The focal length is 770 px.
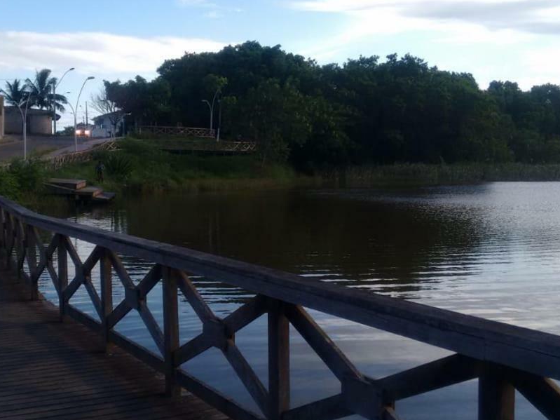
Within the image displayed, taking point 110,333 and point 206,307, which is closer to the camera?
point 206,307

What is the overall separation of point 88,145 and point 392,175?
2516 centimetres

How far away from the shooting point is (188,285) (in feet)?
16.6

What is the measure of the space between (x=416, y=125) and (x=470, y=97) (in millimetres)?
5648

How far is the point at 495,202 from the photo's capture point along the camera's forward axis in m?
38.6

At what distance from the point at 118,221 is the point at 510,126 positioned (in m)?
58.7

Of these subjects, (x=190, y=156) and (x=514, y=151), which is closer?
(x=190, y=156)

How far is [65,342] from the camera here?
22.3 feet

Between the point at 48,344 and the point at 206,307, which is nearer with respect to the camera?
the point at 206,307

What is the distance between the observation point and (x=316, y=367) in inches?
335

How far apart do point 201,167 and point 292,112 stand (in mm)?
9291

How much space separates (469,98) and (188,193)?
34656 millimetres

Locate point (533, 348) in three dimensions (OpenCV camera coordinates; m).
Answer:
(0.86, 0.47, 2.70)

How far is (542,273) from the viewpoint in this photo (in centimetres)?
1661

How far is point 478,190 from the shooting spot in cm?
4988

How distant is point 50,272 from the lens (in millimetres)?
8350

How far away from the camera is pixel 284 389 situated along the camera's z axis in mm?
4263

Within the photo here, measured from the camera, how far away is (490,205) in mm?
36633

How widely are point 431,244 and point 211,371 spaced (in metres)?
14.6

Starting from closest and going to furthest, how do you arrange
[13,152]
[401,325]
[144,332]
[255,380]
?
[401,325] < [255,380] < [144,332] < [13,152]

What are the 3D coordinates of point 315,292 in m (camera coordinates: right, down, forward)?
(0.17, 0.40, 3.72)

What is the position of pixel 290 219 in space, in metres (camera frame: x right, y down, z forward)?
(0.39, 0.37, 29.25)

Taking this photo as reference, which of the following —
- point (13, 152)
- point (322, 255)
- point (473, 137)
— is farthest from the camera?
point (473, 137)
